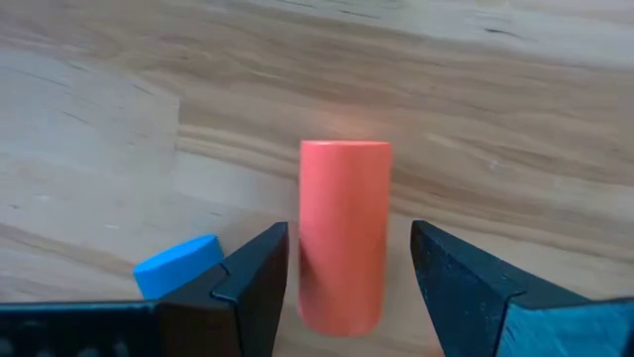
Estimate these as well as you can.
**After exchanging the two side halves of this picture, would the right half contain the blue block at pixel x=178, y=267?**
yes

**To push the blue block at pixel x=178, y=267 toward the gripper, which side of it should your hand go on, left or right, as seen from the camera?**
left

